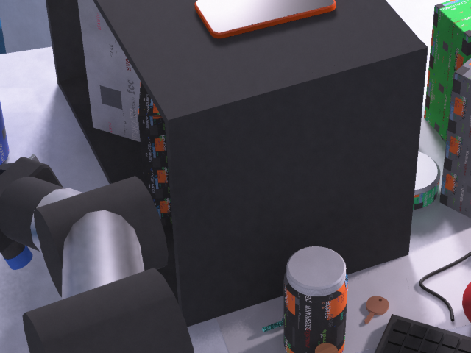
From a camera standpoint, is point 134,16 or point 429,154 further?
point 429,154

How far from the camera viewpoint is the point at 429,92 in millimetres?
1765

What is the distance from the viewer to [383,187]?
1518 millimetres

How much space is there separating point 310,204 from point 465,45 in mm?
318

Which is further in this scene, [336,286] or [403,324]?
[403,324]

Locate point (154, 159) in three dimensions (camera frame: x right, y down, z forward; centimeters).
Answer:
(-9.5, -2.0, 157.0)

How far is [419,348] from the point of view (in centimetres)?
148.8

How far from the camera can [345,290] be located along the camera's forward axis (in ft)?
4.684

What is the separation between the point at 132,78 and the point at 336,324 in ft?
1.462

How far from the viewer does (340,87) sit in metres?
1.390

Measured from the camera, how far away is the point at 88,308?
97.4 centimetres

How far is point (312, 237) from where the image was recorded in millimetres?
1524

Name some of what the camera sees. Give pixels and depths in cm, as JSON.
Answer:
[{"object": "jar", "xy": [315, 300], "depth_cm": 141.3}]

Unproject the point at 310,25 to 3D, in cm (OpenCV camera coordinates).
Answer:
(8.1, -16.3, 143.8)

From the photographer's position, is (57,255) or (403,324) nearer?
(57,255)

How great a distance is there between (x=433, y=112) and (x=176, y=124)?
0.547m

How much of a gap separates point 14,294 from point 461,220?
0.556 meters

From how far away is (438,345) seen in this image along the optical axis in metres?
1.490
